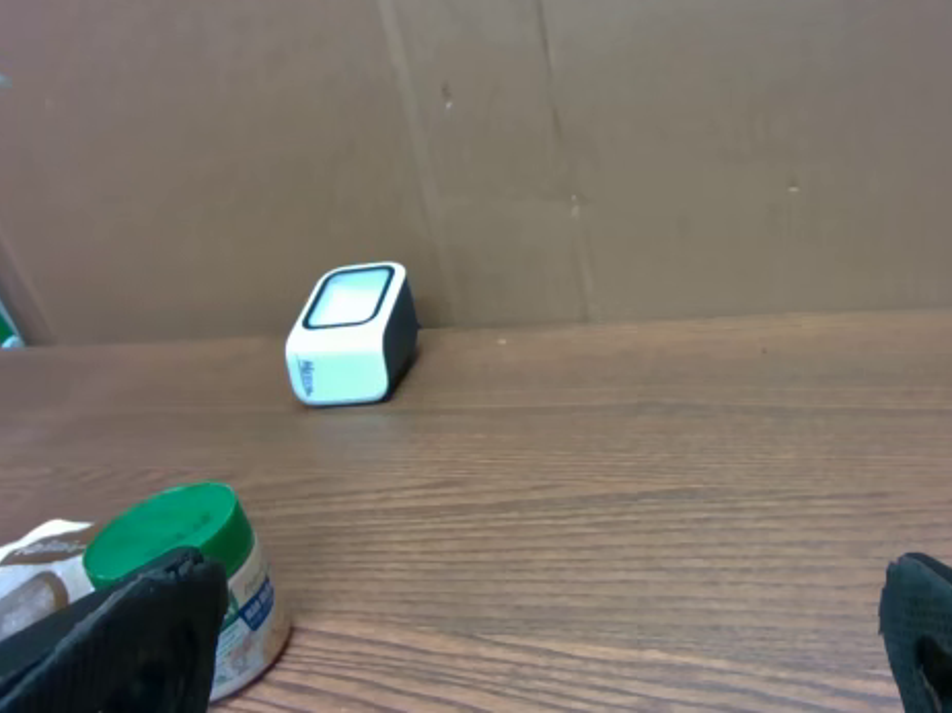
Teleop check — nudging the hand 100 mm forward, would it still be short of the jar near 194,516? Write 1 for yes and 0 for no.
1
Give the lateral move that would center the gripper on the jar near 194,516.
left 176 mm
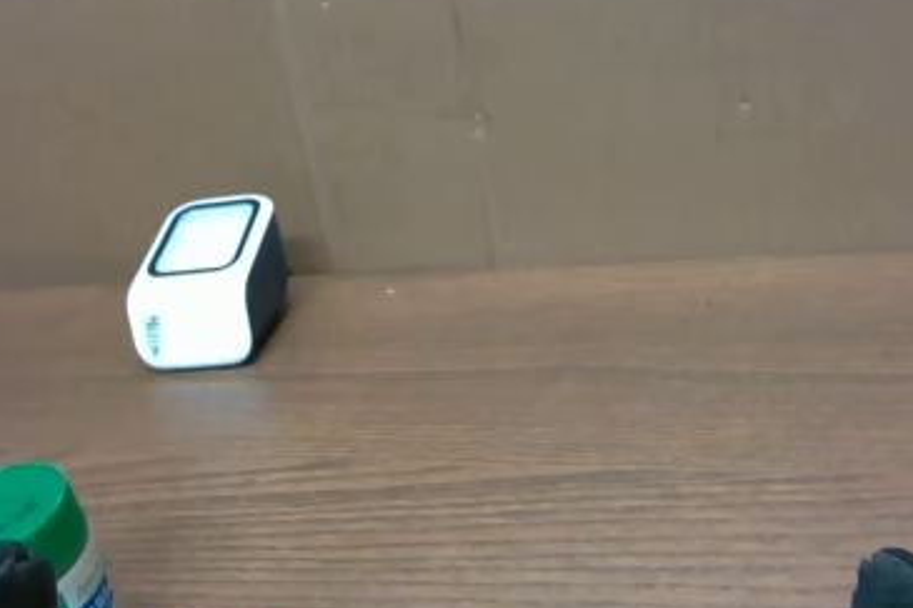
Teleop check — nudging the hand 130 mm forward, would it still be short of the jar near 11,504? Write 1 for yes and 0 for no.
1
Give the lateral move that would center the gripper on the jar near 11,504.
left 178 mm
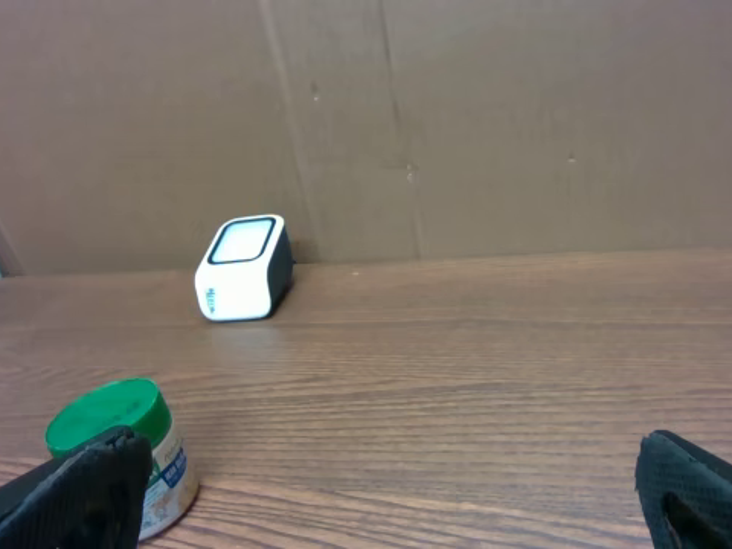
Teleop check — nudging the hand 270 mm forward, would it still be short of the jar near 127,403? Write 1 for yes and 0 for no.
0
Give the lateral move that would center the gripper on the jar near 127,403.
left 176 mm
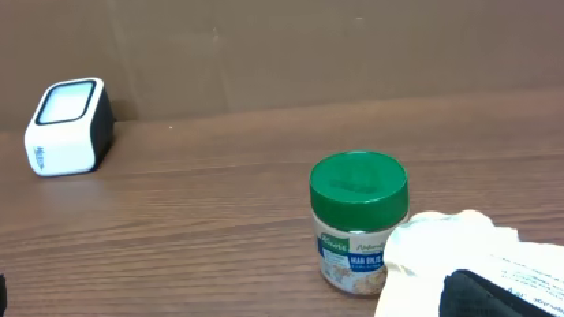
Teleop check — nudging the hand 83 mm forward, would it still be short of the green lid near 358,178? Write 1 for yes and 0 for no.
1
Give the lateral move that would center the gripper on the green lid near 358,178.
right 86 mm
